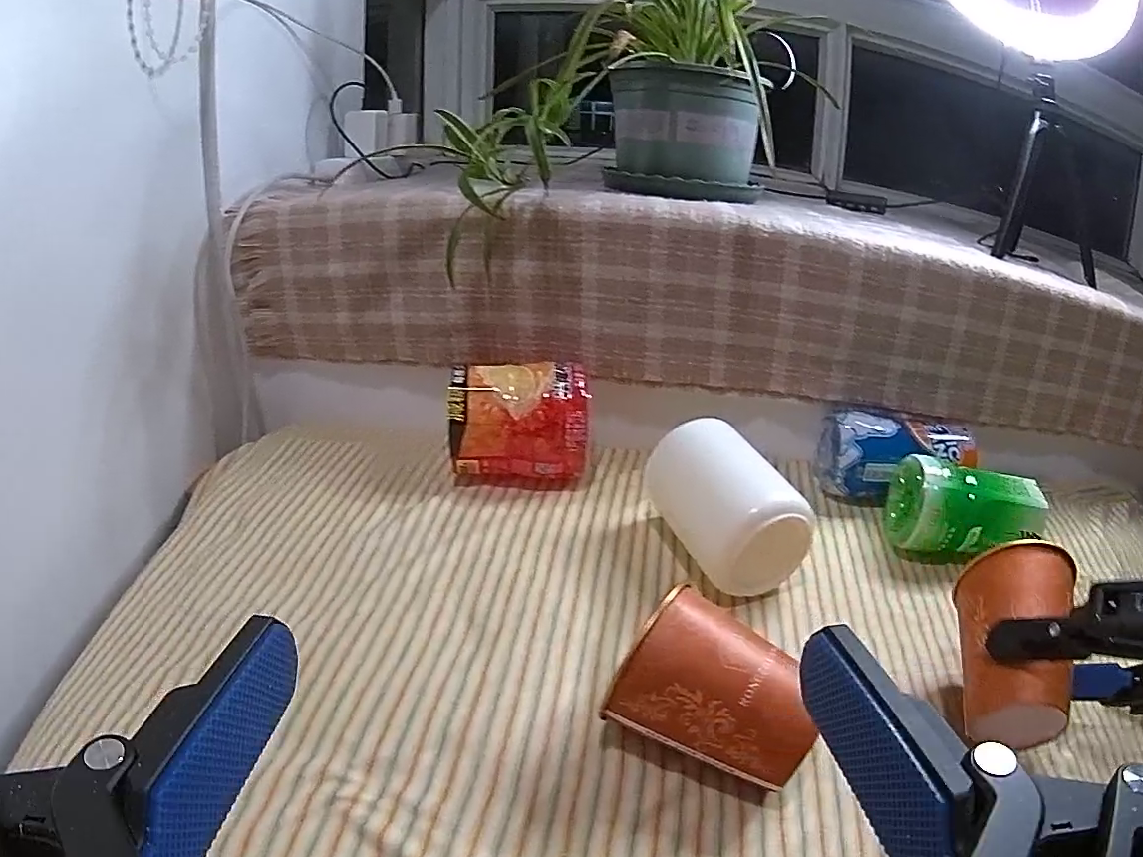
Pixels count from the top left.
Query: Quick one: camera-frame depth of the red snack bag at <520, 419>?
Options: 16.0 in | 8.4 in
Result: 16.0 in
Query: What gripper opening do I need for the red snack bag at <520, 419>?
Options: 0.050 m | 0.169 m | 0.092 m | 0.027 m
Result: 0.092 m
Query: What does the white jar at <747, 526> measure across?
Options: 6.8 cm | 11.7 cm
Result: 6.8 cm
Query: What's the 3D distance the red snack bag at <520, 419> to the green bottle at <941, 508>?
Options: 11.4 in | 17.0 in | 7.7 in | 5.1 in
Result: 11.4 in
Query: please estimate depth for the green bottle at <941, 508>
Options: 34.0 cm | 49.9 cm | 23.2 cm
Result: 34.0 cm
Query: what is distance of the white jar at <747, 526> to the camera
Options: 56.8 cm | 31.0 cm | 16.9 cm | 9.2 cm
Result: 31.0 cm
